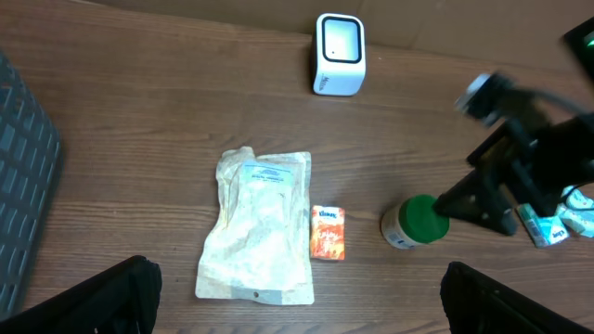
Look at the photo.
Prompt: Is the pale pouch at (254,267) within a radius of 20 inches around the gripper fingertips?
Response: Yep.

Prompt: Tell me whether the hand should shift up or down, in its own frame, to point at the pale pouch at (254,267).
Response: Down.

